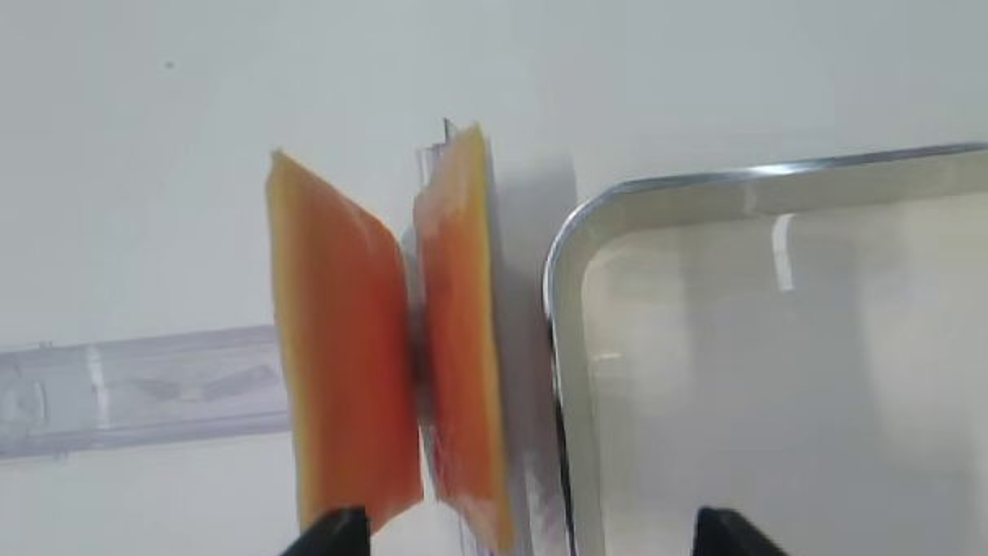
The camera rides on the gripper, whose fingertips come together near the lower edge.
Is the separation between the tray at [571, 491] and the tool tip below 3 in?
No
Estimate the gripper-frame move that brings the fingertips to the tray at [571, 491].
Right 0.6 in / down 2.4 in / forward 4.5 in
